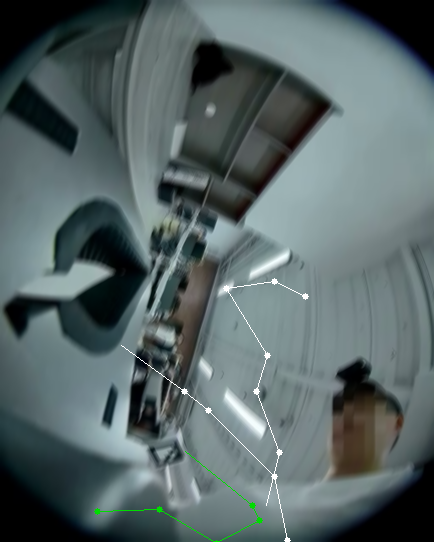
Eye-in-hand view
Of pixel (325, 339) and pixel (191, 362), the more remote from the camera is pixel (191, 362).
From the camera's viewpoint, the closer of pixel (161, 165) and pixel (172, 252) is pixel (161, 165).
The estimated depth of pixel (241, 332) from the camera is 10.1 feet.
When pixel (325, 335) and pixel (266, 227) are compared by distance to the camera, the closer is pixel (266, 227).
